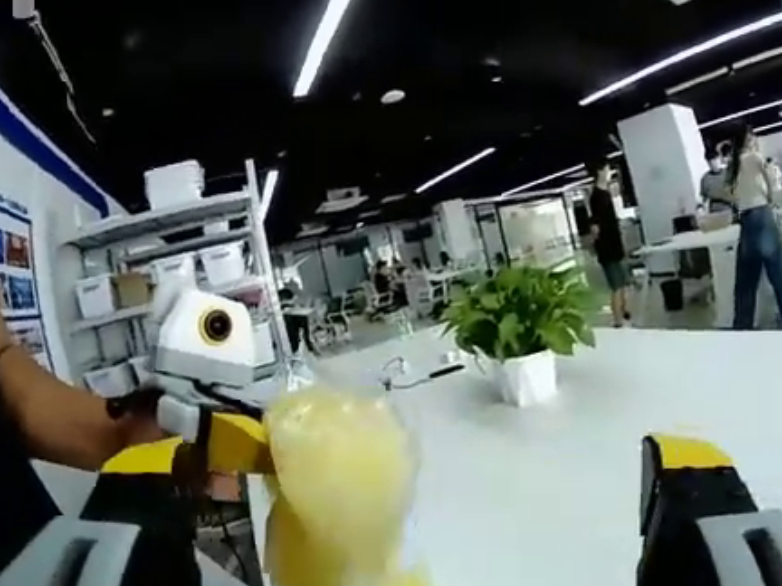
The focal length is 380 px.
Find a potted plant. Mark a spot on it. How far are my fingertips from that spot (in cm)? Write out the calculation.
Where the fingertips would meet: at (449, 433), depth ~ 12.8 cm
Potted plant: at (516, 319), depth ~ 73.7 cm
Forward = object depth - fingertip depth = 73.7 - 12.8 = 60.9 cm
Right of the fingertips ~ 18.6 cm
Down from the fingertips ~ 2.7 cm
Total distance = sqrt(forward**2 + right**2 + down**2) = sqrt(60.9**2 + 18.6**2 + 2.7**2) = 63.7 cm
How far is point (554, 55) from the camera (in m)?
2.987
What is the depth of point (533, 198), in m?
5.978
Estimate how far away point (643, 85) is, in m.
3.703
